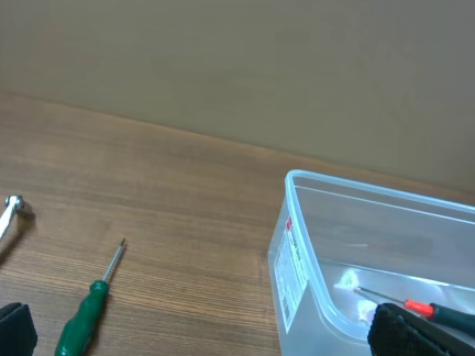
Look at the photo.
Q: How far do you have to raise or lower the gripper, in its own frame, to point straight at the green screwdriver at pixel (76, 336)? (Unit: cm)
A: Down: 12.3cm
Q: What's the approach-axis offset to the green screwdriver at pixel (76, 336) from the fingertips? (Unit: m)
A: Approximately 0.105m
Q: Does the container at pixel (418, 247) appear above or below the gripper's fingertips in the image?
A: Above
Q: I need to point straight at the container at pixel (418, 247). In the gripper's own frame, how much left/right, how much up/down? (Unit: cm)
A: Right: 22.7cm; down: 14.5cm
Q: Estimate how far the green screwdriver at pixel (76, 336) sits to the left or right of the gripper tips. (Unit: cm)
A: Left: 8.8cm
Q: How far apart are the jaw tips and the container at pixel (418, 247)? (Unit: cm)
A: Approximately 36.3cm
